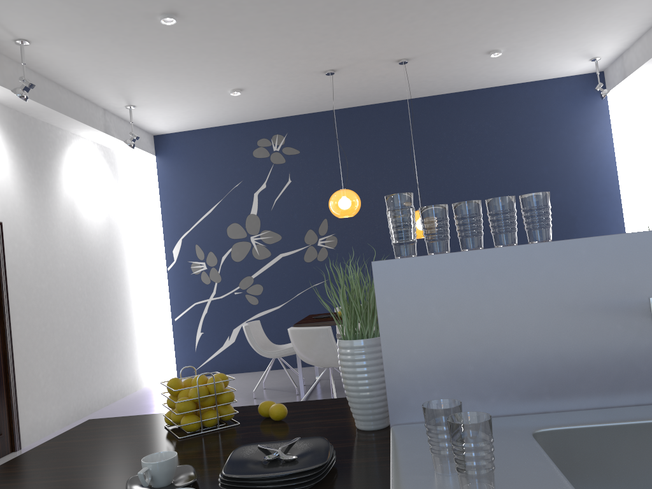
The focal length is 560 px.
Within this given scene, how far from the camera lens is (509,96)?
24.9ft

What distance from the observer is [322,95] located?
23.5ft

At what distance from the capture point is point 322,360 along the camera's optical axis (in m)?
5.06

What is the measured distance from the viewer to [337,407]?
179 cm

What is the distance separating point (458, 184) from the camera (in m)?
7.62

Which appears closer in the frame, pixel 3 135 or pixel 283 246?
pixel 3 135

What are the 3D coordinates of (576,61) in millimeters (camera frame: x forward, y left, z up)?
(6929, -3074, 2246)

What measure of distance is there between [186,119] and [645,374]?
7.05 m

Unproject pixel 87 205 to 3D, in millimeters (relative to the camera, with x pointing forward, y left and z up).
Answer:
(6697, 2828, 464)

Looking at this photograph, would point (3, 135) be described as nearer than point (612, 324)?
No

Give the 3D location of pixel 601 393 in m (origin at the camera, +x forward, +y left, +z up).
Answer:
(1.29, -0.63, -0.34)

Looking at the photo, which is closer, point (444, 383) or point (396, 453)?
point (396, 453)

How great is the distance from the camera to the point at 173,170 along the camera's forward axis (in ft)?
26.5

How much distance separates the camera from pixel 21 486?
137 cm

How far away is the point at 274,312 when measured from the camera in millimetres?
7853

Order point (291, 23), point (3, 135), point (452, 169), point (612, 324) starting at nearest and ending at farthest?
1. point (612, 324)
2. point (291, 23)
3. point (3, 135)
4. point (452, 169)

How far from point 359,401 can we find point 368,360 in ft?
0.38

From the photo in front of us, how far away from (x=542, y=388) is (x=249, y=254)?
268 inches

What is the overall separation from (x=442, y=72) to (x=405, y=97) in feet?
2.93

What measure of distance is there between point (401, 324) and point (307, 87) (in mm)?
5835

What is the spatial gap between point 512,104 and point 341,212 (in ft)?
10.3

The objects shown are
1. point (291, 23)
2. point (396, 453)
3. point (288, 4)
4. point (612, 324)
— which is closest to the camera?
point (396, 453)

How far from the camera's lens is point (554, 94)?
7.51 meters
